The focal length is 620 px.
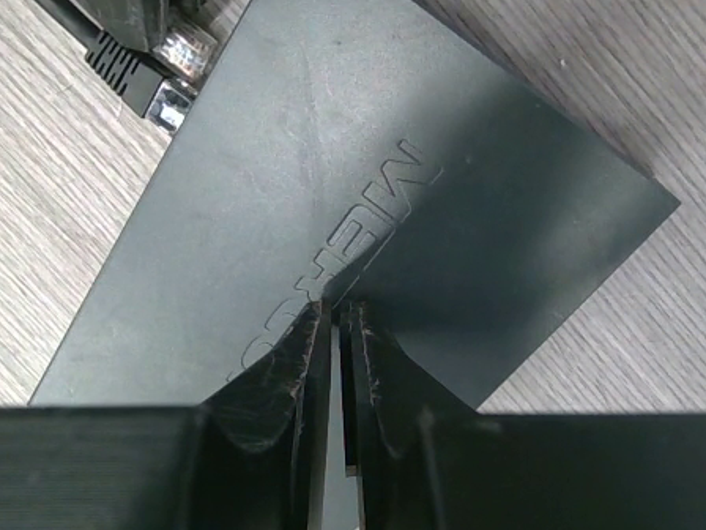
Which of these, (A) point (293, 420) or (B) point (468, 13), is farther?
(B) point (468, 13)

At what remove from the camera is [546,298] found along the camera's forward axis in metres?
0.140

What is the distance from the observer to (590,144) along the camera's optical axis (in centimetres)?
12.7

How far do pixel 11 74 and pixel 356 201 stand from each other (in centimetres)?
11.4

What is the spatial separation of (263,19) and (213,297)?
0.227 ft

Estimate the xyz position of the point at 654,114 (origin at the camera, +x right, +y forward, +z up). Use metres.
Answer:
(0.072, 0.145, 0.036)

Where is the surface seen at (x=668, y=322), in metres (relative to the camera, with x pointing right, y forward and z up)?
(0.083, 0.161, -0.015)

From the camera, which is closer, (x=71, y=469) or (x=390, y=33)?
(x=71, y=469)

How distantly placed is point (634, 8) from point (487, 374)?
0.298 ft

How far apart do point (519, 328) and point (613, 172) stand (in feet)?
0.133

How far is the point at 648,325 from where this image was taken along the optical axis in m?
0.163

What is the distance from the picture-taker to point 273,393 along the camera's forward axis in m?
0.090

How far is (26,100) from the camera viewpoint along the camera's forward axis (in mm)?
179

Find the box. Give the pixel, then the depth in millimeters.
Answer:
(473,231), 138 millimeters

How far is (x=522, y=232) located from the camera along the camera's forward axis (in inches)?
5.36

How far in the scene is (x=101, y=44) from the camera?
15.3 centimetres

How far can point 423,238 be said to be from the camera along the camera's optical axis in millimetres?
142

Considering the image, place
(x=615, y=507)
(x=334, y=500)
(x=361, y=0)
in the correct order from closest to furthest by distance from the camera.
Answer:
1. (x=615, y=507)
2. (x=361, y=0)
3. (x=334, y=500)
